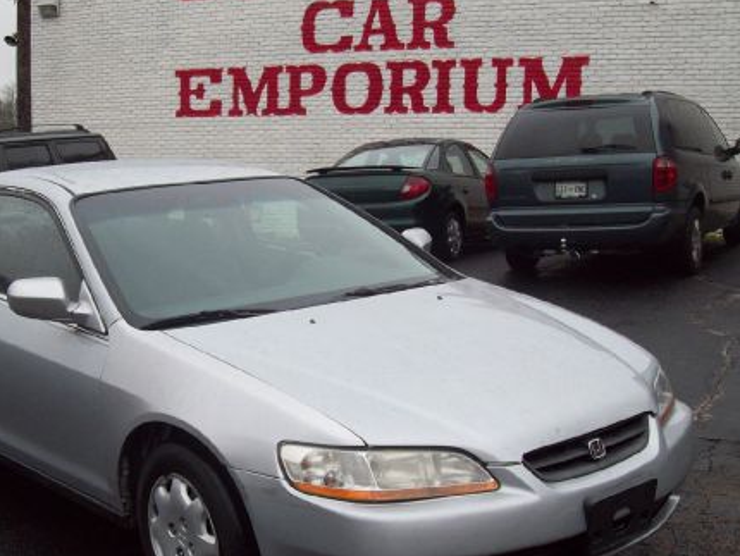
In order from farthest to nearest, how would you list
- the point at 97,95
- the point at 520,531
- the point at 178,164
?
the point at 97,95 → the point at 178,164 → the point at 520,531

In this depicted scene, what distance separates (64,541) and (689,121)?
810 cm

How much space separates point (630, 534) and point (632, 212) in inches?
254

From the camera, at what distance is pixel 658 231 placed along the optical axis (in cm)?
960

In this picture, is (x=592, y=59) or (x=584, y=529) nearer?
(x=584, y=529)

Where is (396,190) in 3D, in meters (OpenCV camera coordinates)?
(0.28, -0.93, 11.68)

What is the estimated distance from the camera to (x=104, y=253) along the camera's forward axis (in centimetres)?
413

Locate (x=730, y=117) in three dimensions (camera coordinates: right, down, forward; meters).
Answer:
(4.91, -2.18, 15.43)

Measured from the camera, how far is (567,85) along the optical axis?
1638 cm

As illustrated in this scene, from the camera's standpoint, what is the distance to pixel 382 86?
57.0 feet

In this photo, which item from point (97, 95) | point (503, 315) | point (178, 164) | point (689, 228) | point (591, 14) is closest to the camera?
point (503, 315)

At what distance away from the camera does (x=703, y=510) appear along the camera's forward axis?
4.54 m

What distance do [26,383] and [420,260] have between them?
1.79 meters

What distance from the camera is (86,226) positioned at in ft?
13.9

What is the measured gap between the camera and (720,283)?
10.2 m

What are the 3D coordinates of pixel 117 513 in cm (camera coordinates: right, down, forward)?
(-90, 84, 384)

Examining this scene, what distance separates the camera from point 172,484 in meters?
3.52

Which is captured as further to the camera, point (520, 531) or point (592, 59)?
point (592, 59)

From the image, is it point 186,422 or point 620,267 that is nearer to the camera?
point 186,422

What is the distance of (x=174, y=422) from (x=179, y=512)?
1.01 ft

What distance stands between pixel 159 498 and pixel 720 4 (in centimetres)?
1376

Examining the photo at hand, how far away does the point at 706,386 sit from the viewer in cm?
659

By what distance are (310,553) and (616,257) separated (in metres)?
9.46
